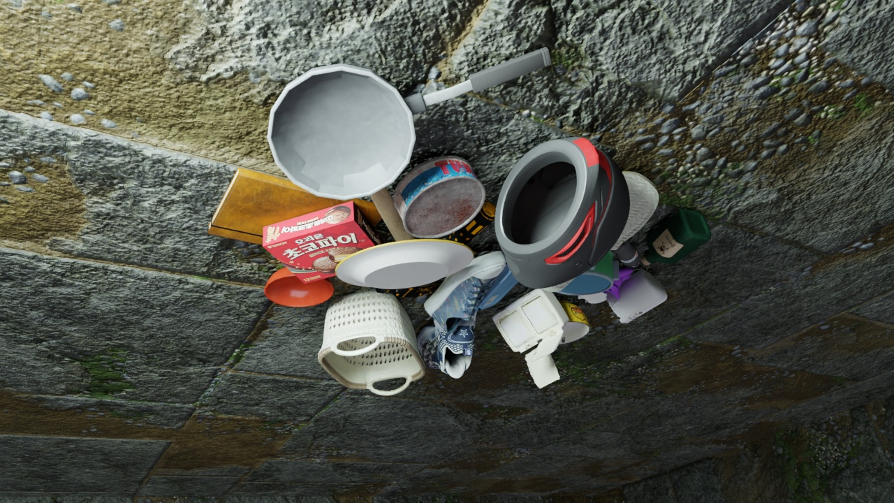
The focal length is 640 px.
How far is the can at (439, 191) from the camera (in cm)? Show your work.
Opposite edges: (399, 216), (478, 179)
Actual span ≈ 12.8 cm
Span in the image = √((478 - 399)² + (216 - 179)²) = 87 px
Depth = focal length · actual span / span in the image = 640 · 12.8 / 87 = 94.2 cm
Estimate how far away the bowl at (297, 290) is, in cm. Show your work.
Opposite edges: (267, 280), (329, 298)
Actual span ≈ 11.6 cm
Span in the image = √((329 - 267)² + (298 - 280)²) = 65 px
Depth = focal length · actual span / span in the image = 640 · 11.6 / 65 = 114.2 cm
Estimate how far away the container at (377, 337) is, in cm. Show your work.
Opposite edges: (317, 359), (422, 359)
Actual span ≈ 21.1 cm
Span in the image = 422 - 317 = 105 px
Depth = focal length · actual span / span in the image = 640 · 21.1 / 105 = 128.6 cm
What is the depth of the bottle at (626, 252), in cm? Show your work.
Opposite edges: (620, 244), (637, 267)
Actual span ≈ 5.1 cm
Span in the image = √((637 - 620)² + (267 - 244)²) = 29 px
Depth = focal length · actual span / span in the image = 640 · 5.1 / 29 = 112.6 cm
